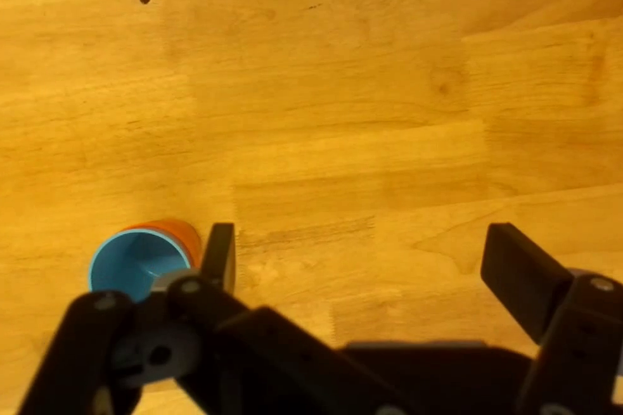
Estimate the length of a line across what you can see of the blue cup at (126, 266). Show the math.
Actual size ≈ 10.1 cm
Edges: (89, 288), (194, 229)
Size in pixels = sqrt((194 - 89)^2 + (288 - 229)^2) = 120 px
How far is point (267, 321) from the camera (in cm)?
9.3
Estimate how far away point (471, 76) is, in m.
0.43
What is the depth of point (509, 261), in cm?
14.5
